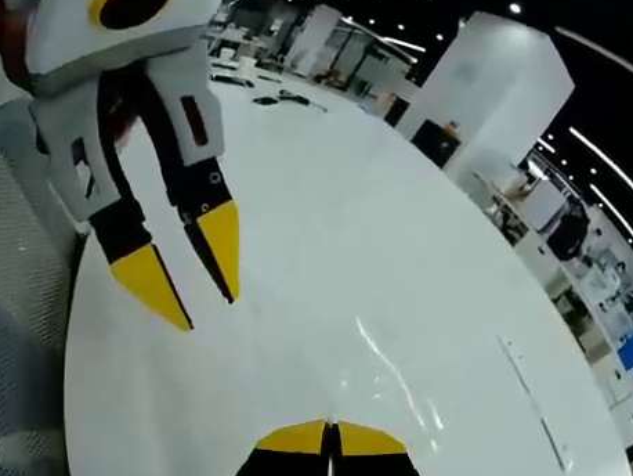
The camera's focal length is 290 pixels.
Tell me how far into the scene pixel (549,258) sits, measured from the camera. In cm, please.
170 cm

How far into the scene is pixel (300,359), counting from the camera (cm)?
24 cm

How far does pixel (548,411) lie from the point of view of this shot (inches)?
13 in

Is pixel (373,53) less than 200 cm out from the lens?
No

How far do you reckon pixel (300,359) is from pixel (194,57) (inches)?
9 in

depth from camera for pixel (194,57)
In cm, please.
11 cm

